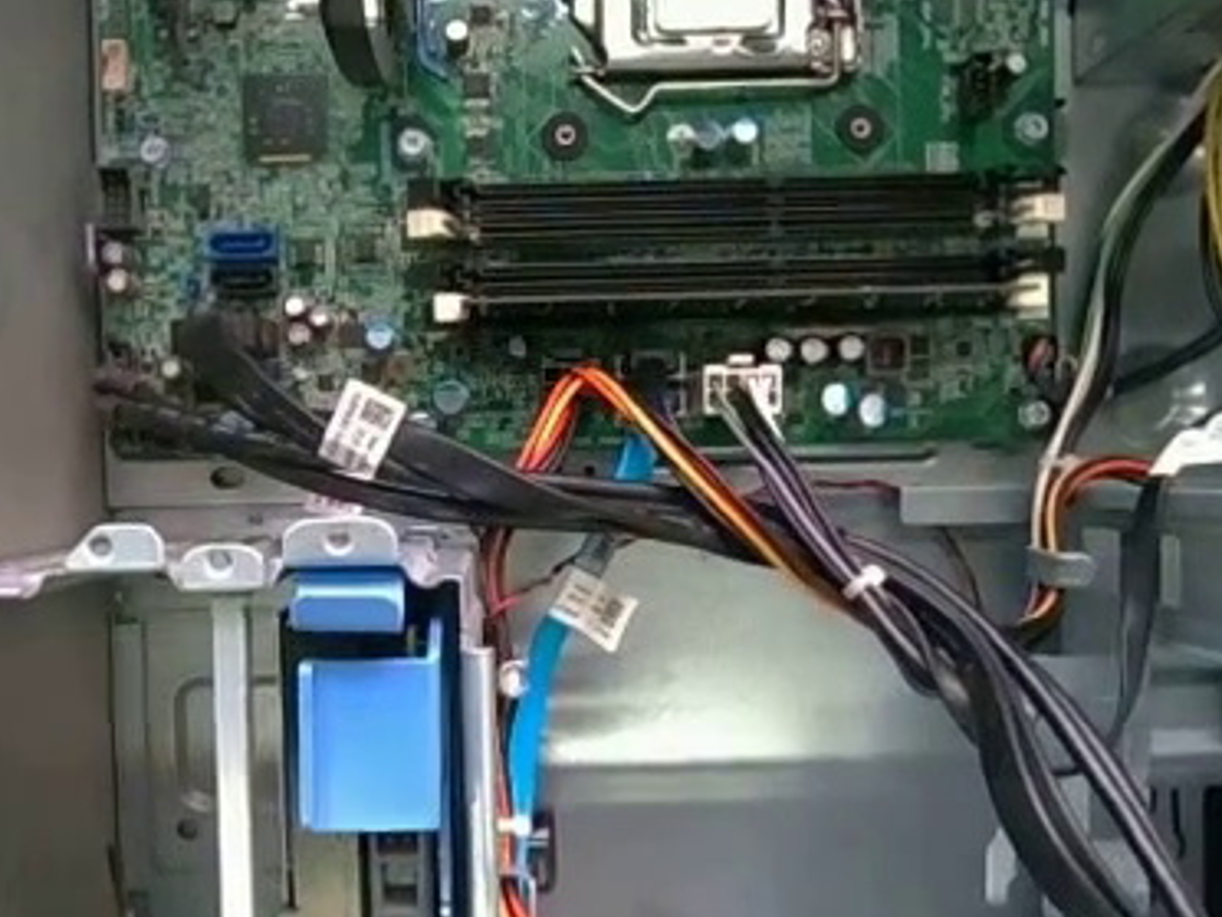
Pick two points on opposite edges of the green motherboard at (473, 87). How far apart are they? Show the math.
True size ≈ 24.2 cm
Edges: (100, 87), (1056, 87)
Apparent size = 1056 − 100 = 956 px
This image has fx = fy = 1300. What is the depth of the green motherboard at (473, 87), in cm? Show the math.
Depth = focal length × true size / apparent size = 1300 × 24.2 / 956 = 32.9 cm
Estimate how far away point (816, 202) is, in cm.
32.4
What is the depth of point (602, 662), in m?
0.353
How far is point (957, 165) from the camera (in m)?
0.328
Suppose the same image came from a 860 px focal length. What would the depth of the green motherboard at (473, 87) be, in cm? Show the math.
Depth = focal length × true size / apparent size = 860 × 24.2 / 956 = 21.8 cm
